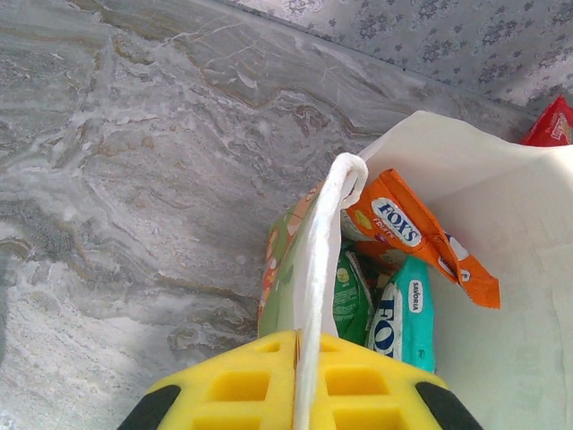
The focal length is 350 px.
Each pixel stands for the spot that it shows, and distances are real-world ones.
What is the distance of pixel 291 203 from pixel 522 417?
0.29m

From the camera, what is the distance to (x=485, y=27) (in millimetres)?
508

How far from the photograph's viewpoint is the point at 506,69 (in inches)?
22.75

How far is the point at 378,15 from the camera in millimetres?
506

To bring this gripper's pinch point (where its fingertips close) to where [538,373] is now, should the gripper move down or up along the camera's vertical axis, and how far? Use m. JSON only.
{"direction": "down", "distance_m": 0.071}

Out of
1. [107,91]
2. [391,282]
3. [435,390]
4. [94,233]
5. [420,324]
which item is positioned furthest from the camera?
[107,91]

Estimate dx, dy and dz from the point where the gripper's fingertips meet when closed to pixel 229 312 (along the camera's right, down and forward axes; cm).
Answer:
(-6.5, 6.6, 27.5)

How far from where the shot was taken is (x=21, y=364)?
0.30 m

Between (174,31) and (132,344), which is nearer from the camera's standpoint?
(132,344)

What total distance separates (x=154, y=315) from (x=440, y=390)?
0.33 meters

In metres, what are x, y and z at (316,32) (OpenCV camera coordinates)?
(0.039, -0.281, 0.538)

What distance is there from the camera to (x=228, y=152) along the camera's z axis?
421mm

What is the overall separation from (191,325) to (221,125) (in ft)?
0.77

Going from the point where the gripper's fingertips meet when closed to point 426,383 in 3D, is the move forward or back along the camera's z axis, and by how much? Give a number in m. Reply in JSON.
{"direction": "back", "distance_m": 0.031}

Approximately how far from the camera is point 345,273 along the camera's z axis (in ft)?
0.90

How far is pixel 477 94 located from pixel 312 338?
0.70m

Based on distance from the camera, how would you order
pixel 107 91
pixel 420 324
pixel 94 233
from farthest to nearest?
pixel 107 91 → pixel 94 233 → pixel 420 324

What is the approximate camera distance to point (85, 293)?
33.0 centimetres

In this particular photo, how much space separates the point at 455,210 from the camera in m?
0.29

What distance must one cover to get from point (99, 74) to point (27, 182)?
0.477 feet

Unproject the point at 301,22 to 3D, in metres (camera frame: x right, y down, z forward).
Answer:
(0.016, -0.290, 0.525)

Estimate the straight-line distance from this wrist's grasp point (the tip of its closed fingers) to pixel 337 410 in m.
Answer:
0.04

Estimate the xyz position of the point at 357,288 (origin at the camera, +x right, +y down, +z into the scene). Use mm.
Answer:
(53, 58, 279)

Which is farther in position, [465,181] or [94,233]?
[94,233]

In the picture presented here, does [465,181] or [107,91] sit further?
[107,91]

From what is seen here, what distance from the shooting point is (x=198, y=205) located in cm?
39.0

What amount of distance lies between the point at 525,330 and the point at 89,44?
0.51 m
